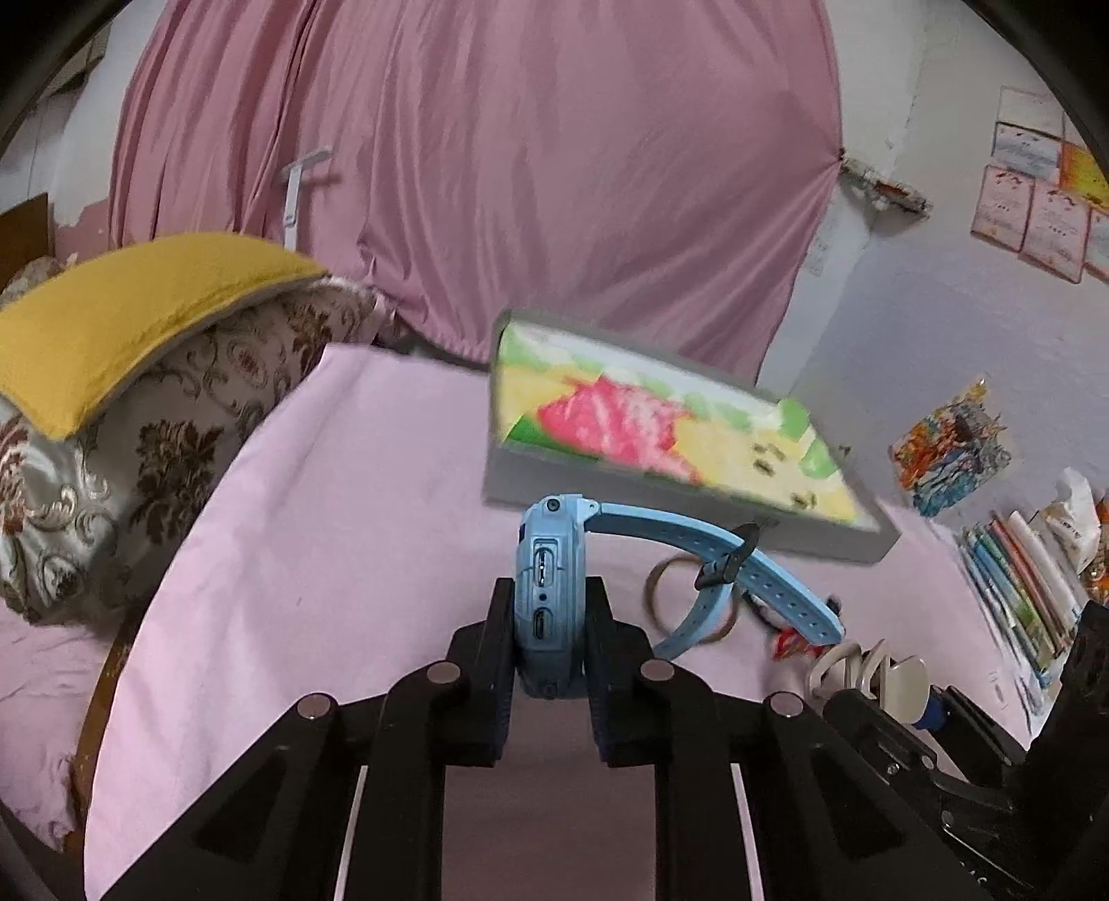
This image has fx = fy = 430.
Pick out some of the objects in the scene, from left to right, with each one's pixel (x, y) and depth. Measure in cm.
gray box: [518, 474], 19.8 cm
colorful wall picture: [556, 391], 32.6 cm

